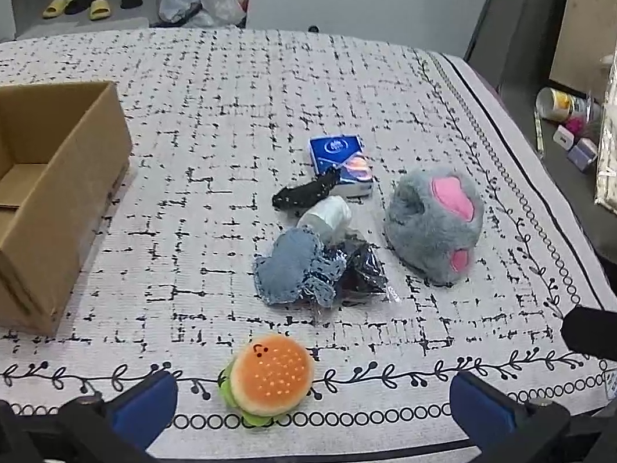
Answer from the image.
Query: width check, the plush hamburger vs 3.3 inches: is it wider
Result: no
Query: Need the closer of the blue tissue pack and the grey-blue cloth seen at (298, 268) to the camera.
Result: grey-blue cloth
